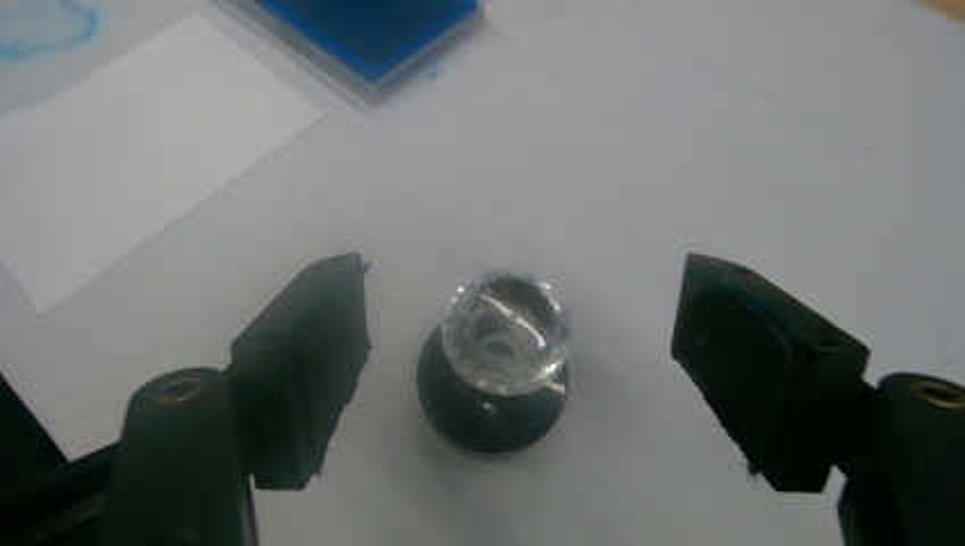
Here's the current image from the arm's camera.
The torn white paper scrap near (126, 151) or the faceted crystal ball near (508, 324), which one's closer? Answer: faceted crystal ball
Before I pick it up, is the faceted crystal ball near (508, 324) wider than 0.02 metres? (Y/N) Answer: Y
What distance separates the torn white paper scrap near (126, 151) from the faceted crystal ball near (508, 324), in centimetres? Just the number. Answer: 20.7
